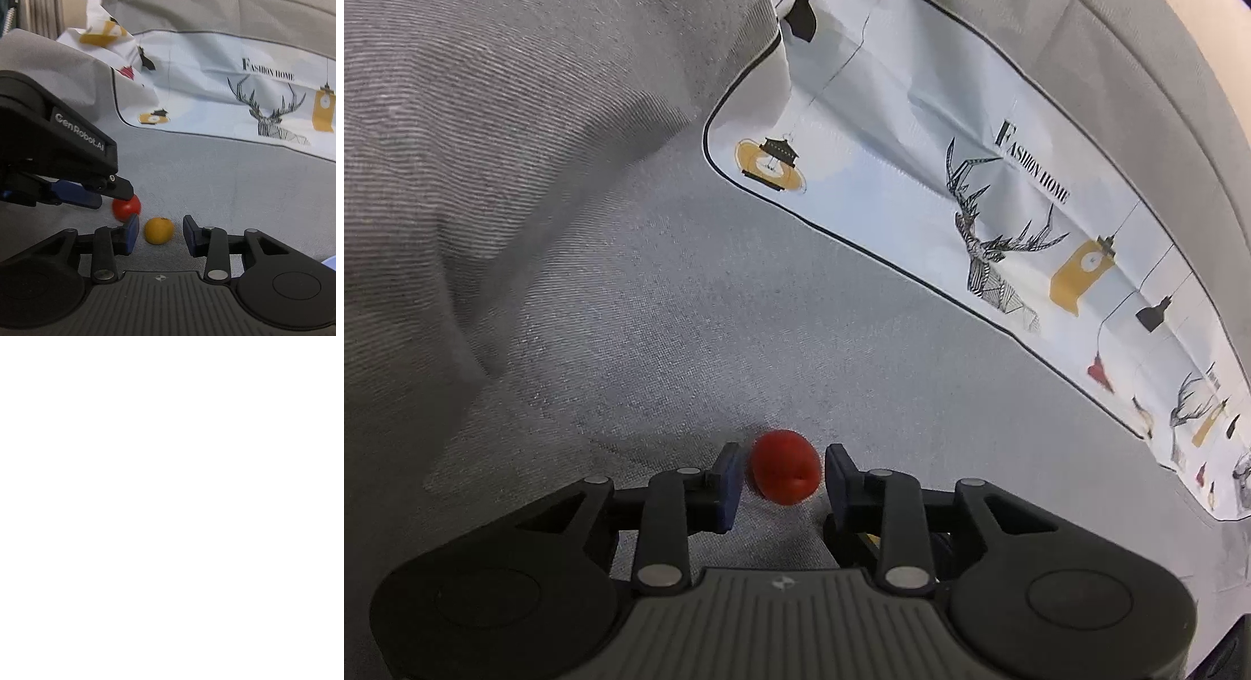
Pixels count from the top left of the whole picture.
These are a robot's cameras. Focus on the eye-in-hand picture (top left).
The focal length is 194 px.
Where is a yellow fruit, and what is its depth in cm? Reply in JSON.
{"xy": [159, 230], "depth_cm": 17.0}
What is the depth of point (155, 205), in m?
0.216
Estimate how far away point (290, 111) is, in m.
0.355
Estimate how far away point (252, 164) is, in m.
0.264
